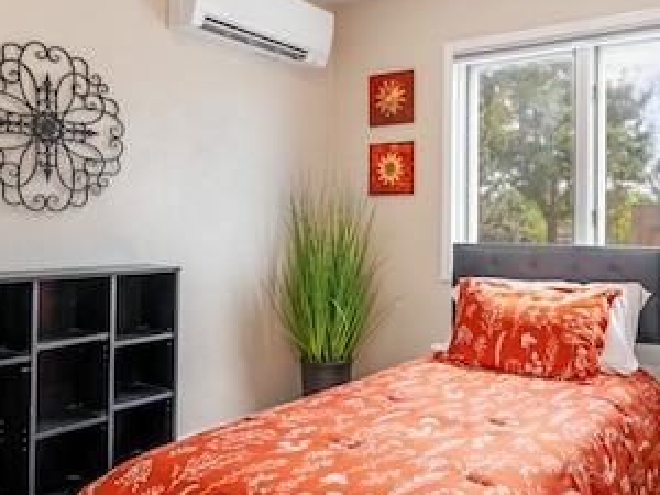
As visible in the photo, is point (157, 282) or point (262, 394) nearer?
point (157, 282)

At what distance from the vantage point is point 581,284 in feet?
9.92

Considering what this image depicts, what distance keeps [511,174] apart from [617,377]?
1425mm

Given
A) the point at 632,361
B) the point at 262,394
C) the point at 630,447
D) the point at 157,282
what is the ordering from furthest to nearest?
the point at 262,394
the point at 157,282
the point at 632,361
the point at 630,447

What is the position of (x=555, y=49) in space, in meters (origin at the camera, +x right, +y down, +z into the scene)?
(1.21, -1.06, 3.36)

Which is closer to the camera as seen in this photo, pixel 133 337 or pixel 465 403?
pixel 465 403

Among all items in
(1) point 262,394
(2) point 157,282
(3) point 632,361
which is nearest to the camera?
(3) point 632,361

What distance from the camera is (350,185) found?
418 centimetres

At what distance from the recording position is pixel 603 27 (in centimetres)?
312

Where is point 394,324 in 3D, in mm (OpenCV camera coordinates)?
(409, 463, 3953)

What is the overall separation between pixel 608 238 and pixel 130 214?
2358 millimetres

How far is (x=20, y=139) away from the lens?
284cm

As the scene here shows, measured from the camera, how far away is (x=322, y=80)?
421 cm

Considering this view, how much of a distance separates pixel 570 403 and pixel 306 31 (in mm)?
2545

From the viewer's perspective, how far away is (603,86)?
3249mm

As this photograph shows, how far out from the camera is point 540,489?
5.23ft

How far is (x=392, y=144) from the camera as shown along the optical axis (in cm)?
396

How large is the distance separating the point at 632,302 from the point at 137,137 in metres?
2.41

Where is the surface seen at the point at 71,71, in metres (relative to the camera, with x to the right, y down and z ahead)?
(-1.09, -0.76, 2.98)

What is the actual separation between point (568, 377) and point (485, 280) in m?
0.76

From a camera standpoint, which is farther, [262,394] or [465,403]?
[262,394]

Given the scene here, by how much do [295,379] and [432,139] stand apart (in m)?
1.68

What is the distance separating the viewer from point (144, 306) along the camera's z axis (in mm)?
3255
